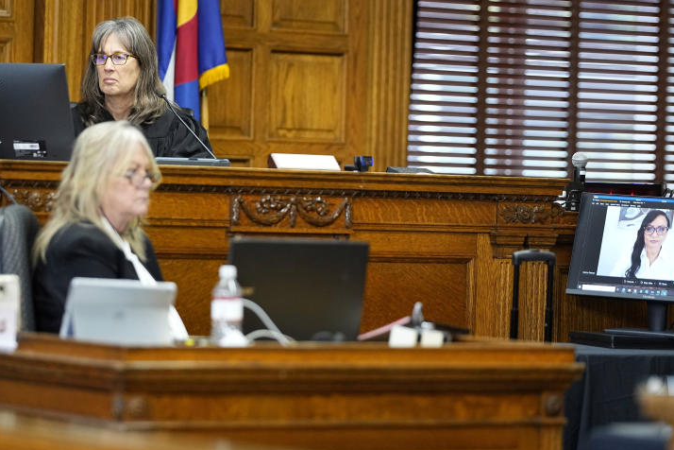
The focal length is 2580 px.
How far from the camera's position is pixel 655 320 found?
28.4ft

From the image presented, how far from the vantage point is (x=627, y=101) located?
14.0m

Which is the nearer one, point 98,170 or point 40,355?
point 40,355

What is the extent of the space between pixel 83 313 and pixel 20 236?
104cm

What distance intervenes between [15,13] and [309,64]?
58.3 inches

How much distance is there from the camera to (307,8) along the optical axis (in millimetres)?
12497

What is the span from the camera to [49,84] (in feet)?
26.8

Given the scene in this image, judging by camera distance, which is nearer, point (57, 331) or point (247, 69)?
point (57, 331)

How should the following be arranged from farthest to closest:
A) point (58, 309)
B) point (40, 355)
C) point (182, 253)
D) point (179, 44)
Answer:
point (179, 44) → point (182, 253) → point (58, 309) → point (40, 355)

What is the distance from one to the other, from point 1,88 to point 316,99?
447 cm

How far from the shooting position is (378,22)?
12.7m

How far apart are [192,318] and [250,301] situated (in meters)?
2.40

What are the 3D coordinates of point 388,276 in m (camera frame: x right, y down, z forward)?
(0.17, 0.17, 8.42)

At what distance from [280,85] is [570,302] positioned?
12.3 ft

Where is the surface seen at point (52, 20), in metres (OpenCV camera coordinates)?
(-1.30, -0.93, 11.78)

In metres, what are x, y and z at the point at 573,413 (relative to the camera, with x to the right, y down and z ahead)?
(0.72, 0.58, 7.90)

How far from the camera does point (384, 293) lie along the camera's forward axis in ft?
27.6

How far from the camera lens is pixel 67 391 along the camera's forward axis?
487 cm

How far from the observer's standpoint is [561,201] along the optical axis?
899cm

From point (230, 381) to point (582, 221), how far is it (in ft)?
13.6

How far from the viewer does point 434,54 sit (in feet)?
43.9

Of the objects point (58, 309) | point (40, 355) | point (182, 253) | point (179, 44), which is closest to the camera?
point (40, 355)
